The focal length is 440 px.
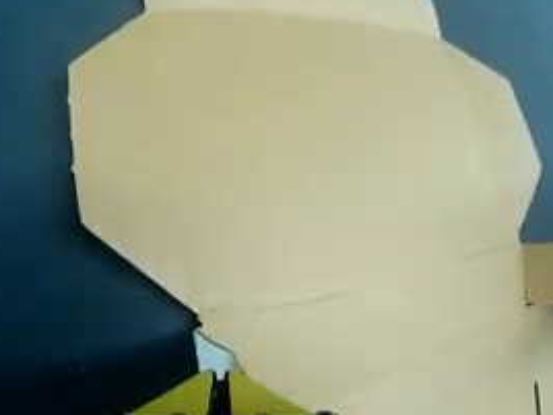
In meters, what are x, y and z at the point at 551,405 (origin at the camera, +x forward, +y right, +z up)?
(0.220, 0.185, -0.125)

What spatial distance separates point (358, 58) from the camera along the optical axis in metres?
0.220

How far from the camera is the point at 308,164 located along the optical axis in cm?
18.8

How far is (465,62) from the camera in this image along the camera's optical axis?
0.259 m

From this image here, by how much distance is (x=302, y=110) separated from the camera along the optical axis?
195 mm

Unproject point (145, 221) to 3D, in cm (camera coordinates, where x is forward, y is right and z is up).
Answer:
(15.0, -4.7, -0.5)

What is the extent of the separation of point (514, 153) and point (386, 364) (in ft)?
0.530

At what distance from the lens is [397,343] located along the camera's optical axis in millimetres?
183

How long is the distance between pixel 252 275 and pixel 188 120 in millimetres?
67

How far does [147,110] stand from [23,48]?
6.3 cm

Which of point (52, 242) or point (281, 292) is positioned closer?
point (52, 242)

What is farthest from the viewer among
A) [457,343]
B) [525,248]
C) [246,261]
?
[525,248]

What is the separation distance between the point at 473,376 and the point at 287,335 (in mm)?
112

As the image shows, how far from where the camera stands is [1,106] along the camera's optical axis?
143mm

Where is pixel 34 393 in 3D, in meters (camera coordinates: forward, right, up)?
(0.122, -0.081, -0.064)

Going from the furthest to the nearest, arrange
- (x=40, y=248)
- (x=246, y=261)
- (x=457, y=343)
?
1. (x=457, y=343)
2. (x=246, y=261)
3. (x=40, y=248)

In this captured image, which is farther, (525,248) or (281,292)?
(525,248)

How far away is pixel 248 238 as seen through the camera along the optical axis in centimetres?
16.7

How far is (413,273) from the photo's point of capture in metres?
0.195

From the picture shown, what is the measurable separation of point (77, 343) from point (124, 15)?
14.2 centimetres

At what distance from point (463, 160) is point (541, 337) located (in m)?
0.123

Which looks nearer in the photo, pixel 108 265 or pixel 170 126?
pixel 108 265

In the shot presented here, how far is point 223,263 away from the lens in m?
0.160
